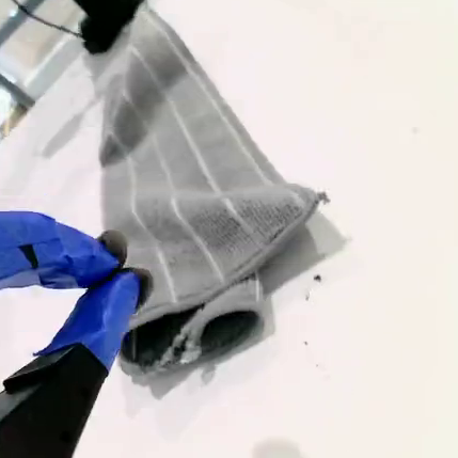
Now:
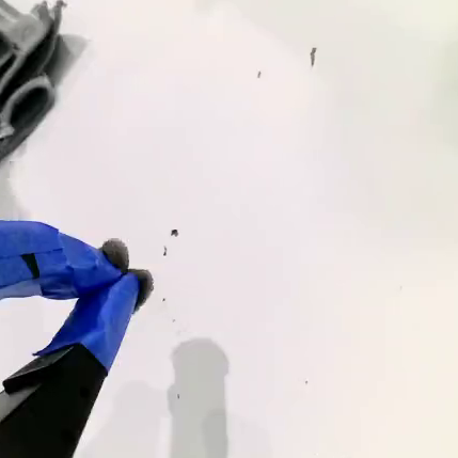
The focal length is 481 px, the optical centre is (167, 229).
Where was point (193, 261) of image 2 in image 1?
[336, 305]
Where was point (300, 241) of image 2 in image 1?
[455, 294]
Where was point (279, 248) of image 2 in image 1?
[431, 299]
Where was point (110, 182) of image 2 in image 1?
hidden
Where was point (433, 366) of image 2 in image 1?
out of view
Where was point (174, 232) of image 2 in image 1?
[314, 276]
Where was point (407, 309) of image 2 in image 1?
out of view
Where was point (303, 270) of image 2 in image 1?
out of view
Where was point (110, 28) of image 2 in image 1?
[245, 83]
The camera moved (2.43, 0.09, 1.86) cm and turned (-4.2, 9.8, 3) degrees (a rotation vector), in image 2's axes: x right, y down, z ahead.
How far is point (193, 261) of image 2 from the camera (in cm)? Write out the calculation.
Same point in image 1: (336, 305)
Lens distortion: small
With the camera's turn undone = (336, 305) rotated by (4.2, -9.8, -3) degrees = (250, 260)
Parallax in x = 250 - 193 = 57 px
Pixels from centre = 250 - 167 = 83 px
Depth = (focal length × move right - pixels from centre × move ahead) / parallax = (481 × 2.43 - 83 × 1.86) / 57 = (1168.83 - 154.38) / 57 = 1014.45 / 57 = 17.8 cm
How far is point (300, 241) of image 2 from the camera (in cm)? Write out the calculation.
Same point in image 1: (455, 294)
Lens distortion: small
With the camera's turn undone = (455, 294) rotated by (4.2, -9.8, -3) degrees = (353, 243)
Parallax in x = 353 - 300 = 53 px
Pixels from centre = 353 - 167 = 186 px
Depth = (focal length × move right - pixels from centre × move ahead) / parallax = (481 × 2.43 - 186 × 1.86) / 53 = (1168.83 - 345.96) / 53 = 822.87 / 53 = 15.5 cm
